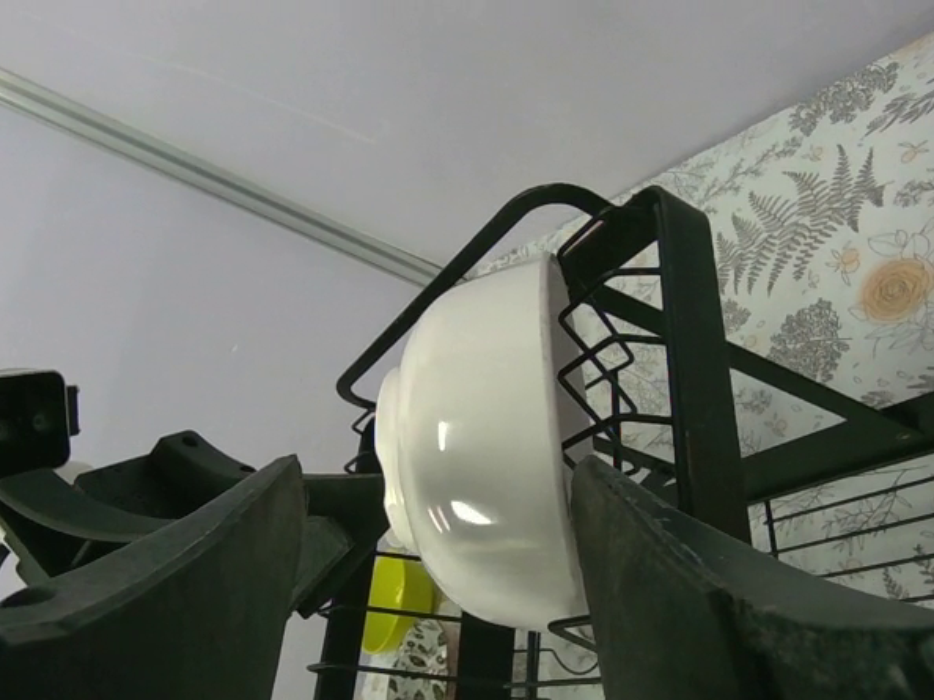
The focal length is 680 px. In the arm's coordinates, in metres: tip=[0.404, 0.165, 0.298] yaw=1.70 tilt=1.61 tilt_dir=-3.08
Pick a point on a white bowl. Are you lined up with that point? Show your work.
White bowl: pixel (477, 412)
Going straight down, the gripper lands at: (471, 480)
Error right in the image ~ 0.010 m
Error up in the image ~ 0.012 m
Image right, in the arm's axes = (cos(yaw), sin(yaw)) = (cos(1.70), sin(1.70)) = (-0.129, 0.992)
Image up, in the arm's axes = (-sin(yaw), cos(yaw)) = (-0.992, -0.129)
Move = error right * image right + error up * image up = 0.010 * (-0.129, 0.992) + 0.012 * (-0.992, -0.129) = (-0.013, 0.008) m
New position = tip + move = (0.404, 0.165) + (-0.013, 0.008) = (0.391, 0.173) m
Distance to move = sqrt((-0.013)**2 + 0.008**2) = 0.015 m
Lined up (within 0.02 m)? 0.015 < 0.02, so yes
